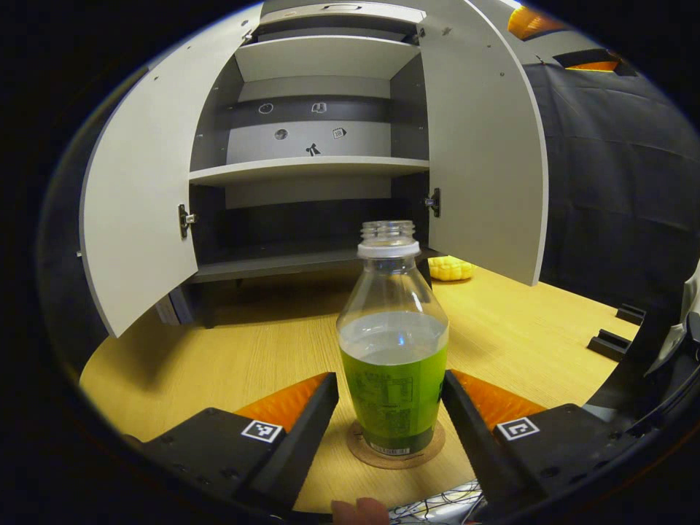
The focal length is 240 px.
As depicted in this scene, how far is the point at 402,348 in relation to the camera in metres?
0.104

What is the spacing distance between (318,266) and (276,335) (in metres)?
0.159

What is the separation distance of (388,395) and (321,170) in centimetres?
46.6

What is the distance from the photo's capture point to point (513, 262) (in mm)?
243

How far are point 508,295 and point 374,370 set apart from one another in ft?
1.593

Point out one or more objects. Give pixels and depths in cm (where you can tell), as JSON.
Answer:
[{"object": "cabinet", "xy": [309, 169]}, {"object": "counter", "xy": [213, 364], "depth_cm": 29.0}, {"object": "bottle", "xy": [394, 349], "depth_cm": 10.4}, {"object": "round coaster", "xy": [397, 463]}]

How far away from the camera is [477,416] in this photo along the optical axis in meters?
0.072

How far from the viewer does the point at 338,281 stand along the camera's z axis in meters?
0.620

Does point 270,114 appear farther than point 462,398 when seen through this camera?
Yes

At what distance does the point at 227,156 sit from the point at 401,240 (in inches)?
26.76

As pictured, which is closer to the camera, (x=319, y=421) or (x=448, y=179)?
(x=319, y=421)

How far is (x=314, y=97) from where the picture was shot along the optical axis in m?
0.544

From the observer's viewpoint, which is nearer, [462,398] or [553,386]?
[462,398]

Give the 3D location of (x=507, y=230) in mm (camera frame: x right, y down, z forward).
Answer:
(199, -49, 245)

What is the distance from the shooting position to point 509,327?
329mm

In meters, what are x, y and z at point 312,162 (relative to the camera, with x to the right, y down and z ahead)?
(-0.069, -0.190, 0.360)

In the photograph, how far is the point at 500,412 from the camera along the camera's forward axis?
0.227ft

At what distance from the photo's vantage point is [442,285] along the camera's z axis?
1.745 ft
